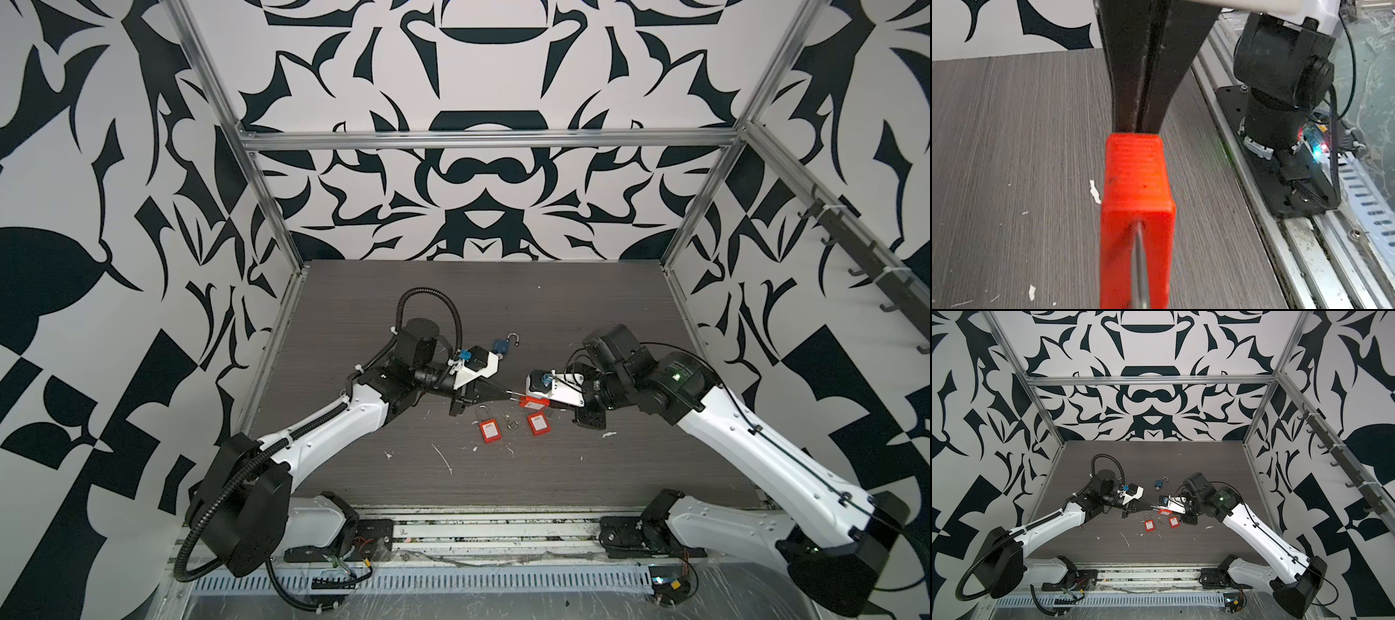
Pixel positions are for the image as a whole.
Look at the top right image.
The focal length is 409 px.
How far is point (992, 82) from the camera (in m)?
0.581
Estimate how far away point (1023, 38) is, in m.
0.696
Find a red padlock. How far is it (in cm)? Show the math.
Location: (1136, 219)
Edges: (1100, 226), (1174, 226)
Span in pixels = 1174 − 1100 = 74 px
True span ≈ 2.0 cm
Distance = focal length × true span / span in pixels = 409 × 2.0 / 74 = 11.1 cm
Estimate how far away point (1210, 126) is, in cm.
50.4
